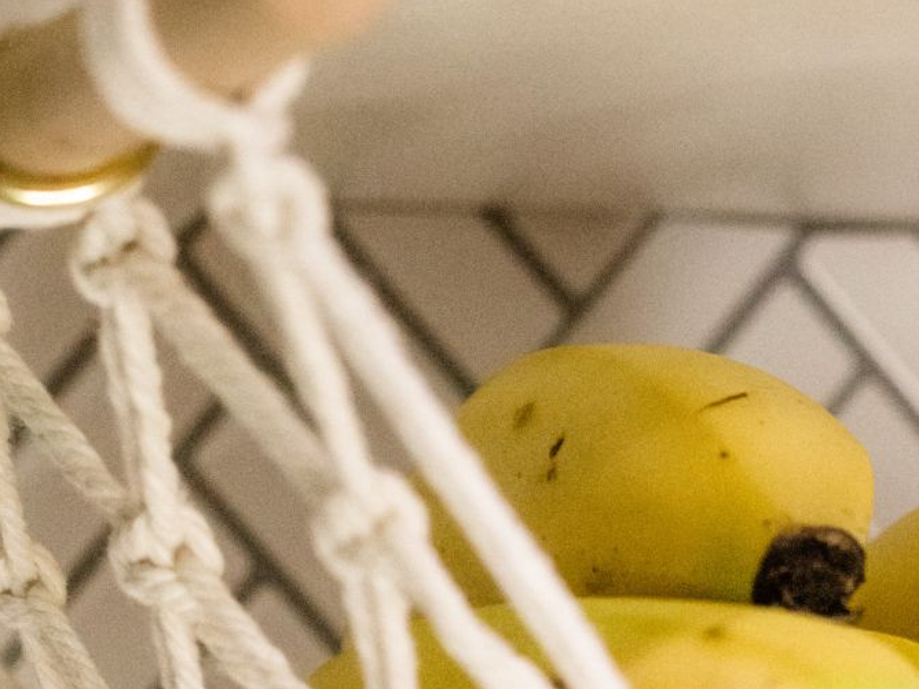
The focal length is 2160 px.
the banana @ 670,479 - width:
3.6 cm
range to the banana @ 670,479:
32.2 cm
